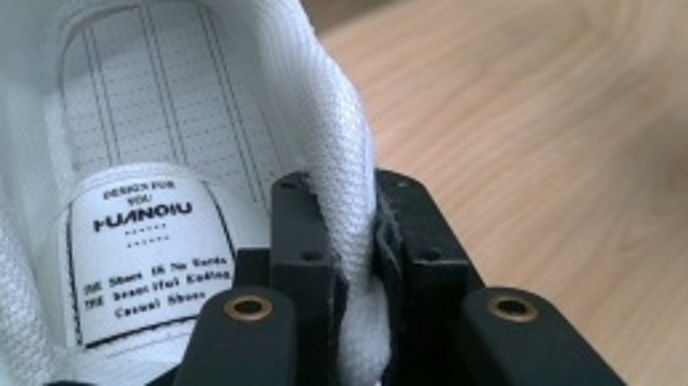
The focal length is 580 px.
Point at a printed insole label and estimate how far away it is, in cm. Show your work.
Position in the image: (150, 259)
Opposite edges: (64, 269), (223, 223)
Apparent span = sqrt((223 - 64)**2 + (269 - 223)**2) = 166 px
Physical span ~ 3.6 cm
Depth = focal length * physical span / apparent span = 580 * 3.6 / 166 = 12.6 cm
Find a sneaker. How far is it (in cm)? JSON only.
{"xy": [121, 131], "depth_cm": 15.7}
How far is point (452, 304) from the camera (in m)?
0.080
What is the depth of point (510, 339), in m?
0.068
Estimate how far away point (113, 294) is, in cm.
11.5
